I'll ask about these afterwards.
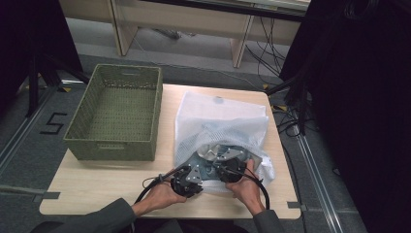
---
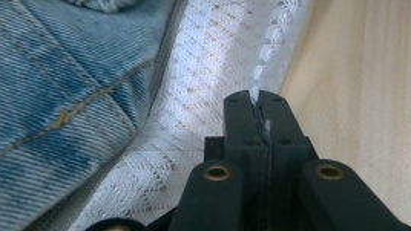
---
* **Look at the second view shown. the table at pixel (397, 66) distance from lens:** 0.118 m
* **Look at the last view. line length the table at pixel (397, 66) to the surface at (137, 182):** 0.100 m
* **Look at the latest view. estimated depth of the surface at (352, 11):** 0.125 m
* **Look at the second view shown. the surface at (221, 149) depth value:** 0.082 m
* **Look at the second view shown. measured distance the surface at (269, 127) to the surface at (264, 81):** 0.019 m
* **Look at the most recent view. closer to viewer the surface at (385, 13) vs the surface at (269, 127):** The surface at (269, 127)
